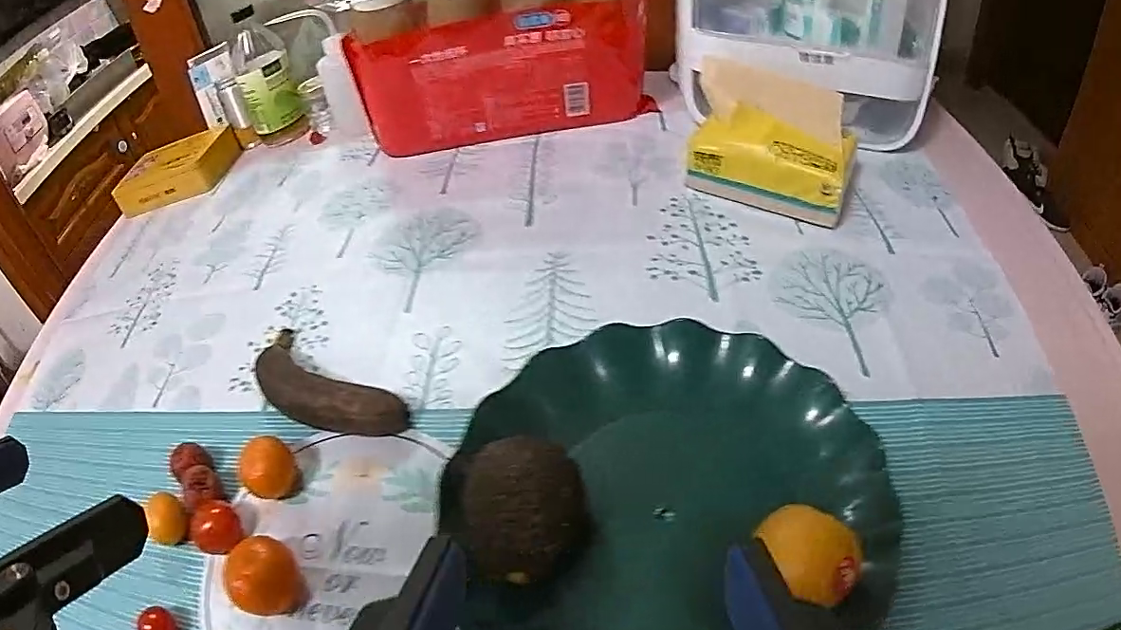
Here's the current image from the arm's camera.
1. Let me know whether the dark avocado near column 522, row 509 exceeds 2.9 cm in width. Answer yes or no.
yes
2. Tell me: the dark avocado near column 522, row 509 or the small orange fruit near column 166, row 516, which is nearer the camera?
dark avocado
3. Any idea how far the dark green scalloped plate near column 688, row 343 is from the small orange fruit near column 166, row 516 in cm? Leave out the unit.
34.8
